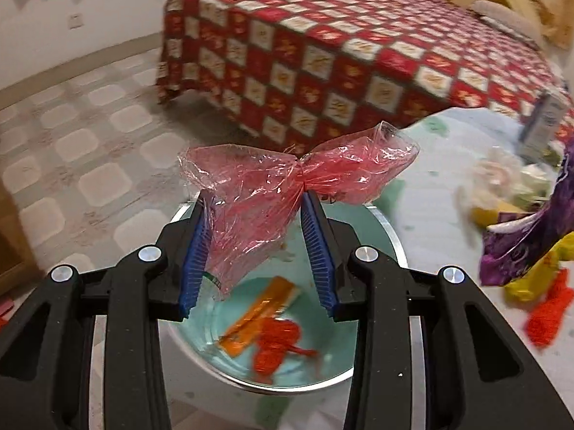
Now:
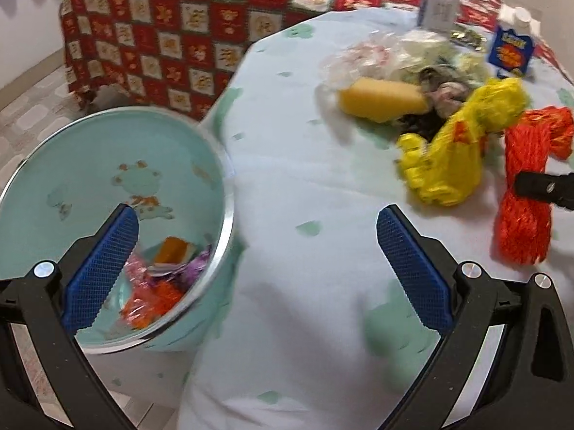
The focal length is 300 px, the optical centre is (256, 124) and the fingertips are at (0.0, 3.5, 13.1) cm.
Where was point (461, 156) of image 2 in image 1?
[543, 273]
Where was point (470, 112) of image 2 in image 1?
[558, 247]
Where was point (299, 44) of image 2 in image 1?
[439, 142]
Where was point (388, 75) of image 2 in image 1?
[506, 196]
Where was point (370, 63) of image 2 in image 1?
[496, 182]
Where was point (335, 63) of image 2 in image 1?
[476, 180]
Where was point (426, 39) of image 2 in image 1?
[538, 176]
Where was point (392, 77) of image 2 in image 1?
[509, 199]
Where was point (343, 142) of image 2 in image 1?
[471, 246]
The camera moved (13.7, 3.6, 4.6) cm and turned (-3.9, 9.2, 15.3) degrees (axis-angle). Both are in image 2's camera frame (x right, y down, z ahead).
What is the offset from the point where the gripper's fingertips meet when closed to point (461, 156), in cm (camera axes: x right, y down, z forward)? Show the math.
Same point in image 1: (543, 273)
Lens distortion: too large to triangulate
Estimated depth ~ 15.6 cm
Right of the camera ~ 12.9 cm
Down from the camera ~ 2.0 cm
From the fingertips = (right, down, depth) - fingertips = (12.9, 2.0, 15.6) - (0.0, 3.5, 13.1) = (12.9, -1.5, 2.5) cm
Would closing now pinch that exact spot? no
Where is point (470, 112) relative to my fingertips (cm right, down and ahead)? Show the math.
Same point in image 1: (558, 247)
Lens distortion: too large to triangulate
Estimated depth ~ 15.1 cm
Right of the camera ~ 13.3 cm
Down from the camera ~ -0.8 cm
From the fingertips = (right, down, depth) - fingertips = (13.3, -0.8, 15.1) - (0.0, 3.5, 13.1) = (13.3, -4.3, 2.0) cm
Would closing now pinch that exact spot? no
